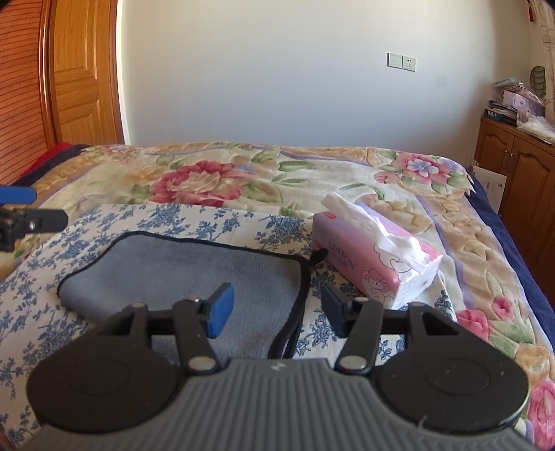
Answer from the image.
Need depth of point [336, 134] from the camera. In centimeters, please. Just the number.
144.7
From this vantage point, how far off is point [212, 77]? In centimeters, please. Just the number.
138.7
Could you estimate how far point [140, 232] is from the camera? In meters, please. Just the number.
0.375
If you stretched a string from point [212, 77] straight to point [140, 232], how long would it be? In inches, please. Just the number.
55.3
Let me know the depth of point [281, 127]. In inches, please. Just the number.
58.8
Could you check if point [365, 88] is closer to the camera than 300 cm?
Yes.
